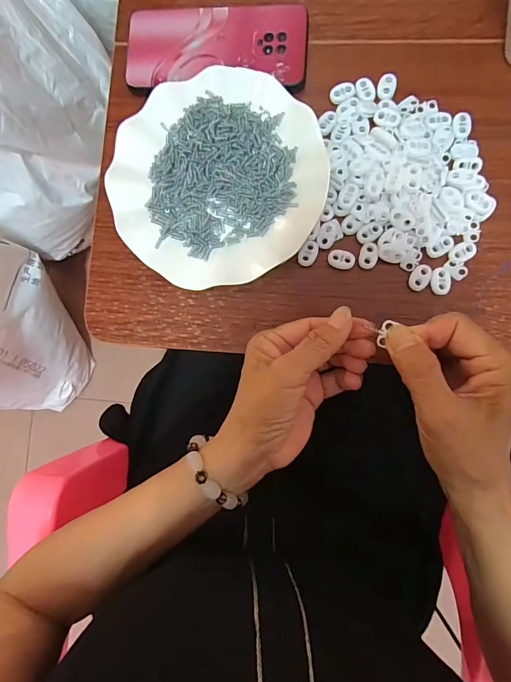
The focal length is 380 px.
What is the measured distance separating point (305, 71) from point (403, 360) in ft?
0.927

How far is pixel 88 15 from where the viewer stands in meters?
0.597

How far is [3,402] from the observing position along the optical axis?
2.519 ft

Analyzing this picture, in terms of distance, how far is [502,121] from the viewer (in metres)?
0.331

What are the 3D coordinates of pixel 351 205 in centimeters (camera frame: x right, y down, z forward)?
(8.1, -11.5, 32.6)

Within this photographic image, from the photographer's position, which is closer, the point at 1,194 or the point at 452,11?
the point at 452,11

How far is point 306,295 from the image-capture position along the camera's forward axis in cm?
33.6

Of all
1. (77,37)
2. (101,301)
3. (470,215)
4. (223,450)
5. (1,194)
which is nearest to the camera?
(223,450)

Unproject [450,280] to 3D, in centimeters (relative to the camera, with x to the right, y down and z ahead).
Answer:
(16.3, -5.0, 31.9)

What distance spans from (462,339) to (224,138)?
0.257 m

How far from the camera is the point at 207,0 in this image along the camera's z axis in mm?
364

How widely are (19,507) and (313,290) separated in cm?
34.8

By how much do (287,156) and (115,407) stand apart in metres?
0.434

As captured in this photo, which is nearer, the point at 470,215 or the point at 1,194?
the point at 470,215

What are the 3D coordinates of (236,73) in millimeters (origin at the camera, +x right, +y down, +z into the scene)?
(-16, -232, 334)

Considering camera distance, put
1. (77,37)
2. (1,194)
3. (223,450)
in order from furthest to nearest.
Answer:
(1,194), (77,37), (223,450)

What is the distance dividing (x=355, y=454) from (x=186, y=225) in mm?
320

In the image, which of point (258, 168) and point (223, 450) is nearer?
point (223, 450)

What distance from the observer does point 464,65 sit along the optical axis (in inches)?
13.21

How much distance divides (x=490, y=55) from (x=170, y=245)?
0.325 meters

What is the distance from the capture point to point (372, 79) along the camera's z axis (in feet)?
1.109

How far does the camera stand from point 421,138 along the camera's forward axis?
12.78 inches

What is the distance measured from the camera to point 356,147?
1.071ft
